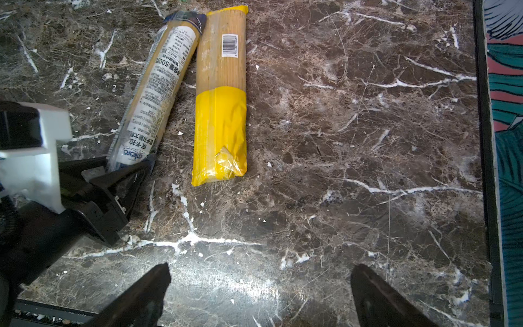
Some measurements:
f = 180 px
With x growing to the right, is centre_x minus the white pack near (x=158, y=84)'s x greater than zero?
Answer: yes
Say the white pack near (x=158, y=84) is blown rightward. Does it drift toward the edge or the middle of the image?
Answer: the middle
